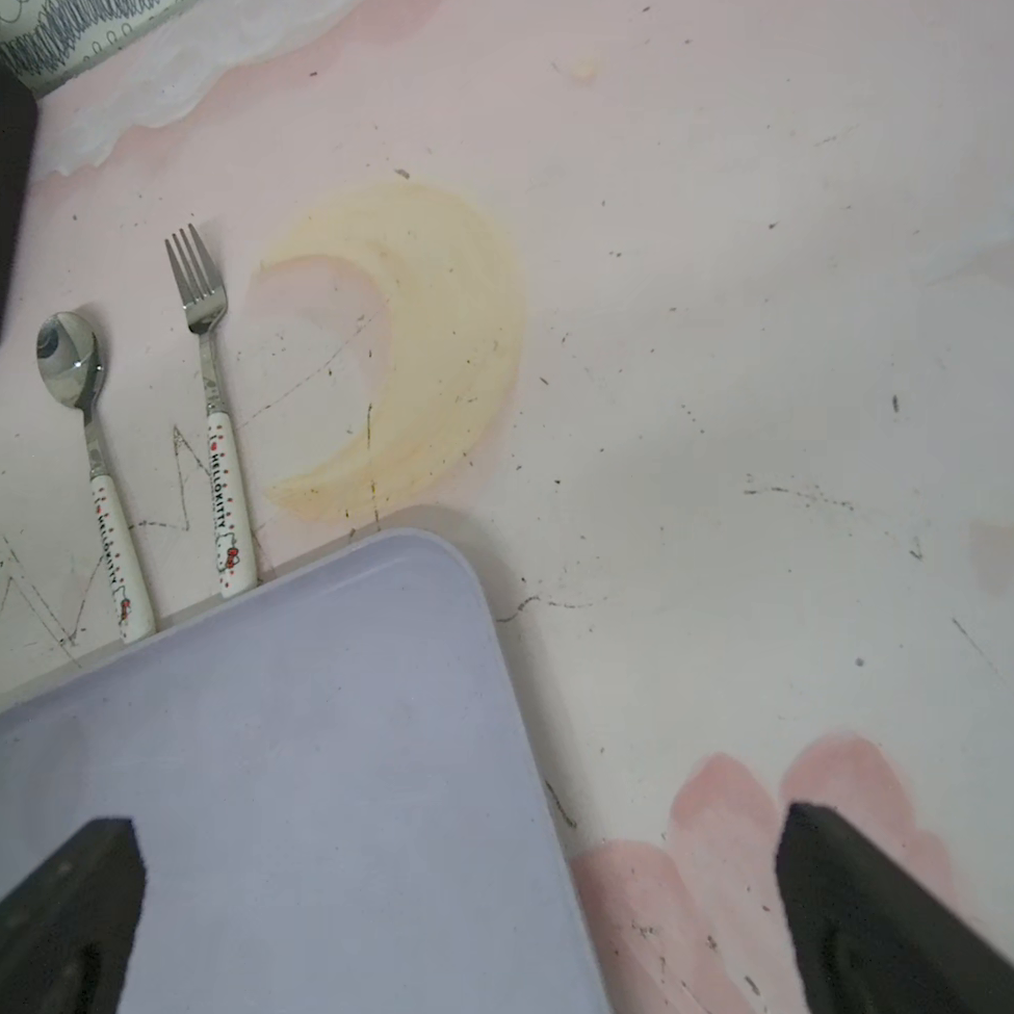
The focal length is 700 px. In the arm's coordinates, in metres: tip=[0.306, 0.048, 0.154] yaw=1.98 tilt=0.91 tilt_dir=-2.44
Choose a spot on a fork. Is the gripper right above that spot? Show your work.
Fork: pixel (201, 289)
Going straight down, the gripper lands at: (613, 804)
Offset right in the image: about -0.187 m
Offset up in the image: about 0.219 m
Image right, in the arm's axes = (cos(yaw), sin(yaw)) = (cos(1.98), sin(1.98)) = (-0.398, 0.917)
Image up, in the arm's axes = (-sin(yaw), cos(yaw)) = (-0.917, -0.398)
Move = offset right * image right + offset up * image up = -0.187 * (-0.398, 0.917) + 0.219 * (-0.917, -0.398) = (-0.126, -0.259) m
Target = tip + move = (0.306, 0.048) + (-0.126, -0.259) = (0.180, -0.211) m
Distance to move = sqrt((-0.126)^2 + (-0.259)^2) = 0.288 m
Lined up (within 0.02 m)? 0.288 >= 0.02, so no
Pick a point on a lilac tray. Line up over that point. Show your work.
Lilac tray: pixel (360, 943)
Going straight down, the gripper lands at: (613, 804)
Offset right in the image: about -0.086 m
Offset up in the image: about -0.041 m
Image right, in the arm's axes = (cos(yaw), sin(yaw)) = (cos(1.98), sin(1.98)) = (-0.398, 0.917)
Image up, in the arm's axes = (-sin(yaw), cos(yaw)) = (-0.917, -0.398)
Move = offset right * image right + offset up * image up = -0.086 * (-0.398, 0.917) + (-0.041) * (-0.917, -0.398) = (0.072, -0.063) m
Target = tip + move = (0.306, 0.048) + (0.072, -0.063) = (0.378, -0.015) m
Distance to move = sqrt(0.072^2 + (-0.063)^2) = 0.096 m
Lined up already (within 0.02 m)? 0.096 >= 0.02, so no
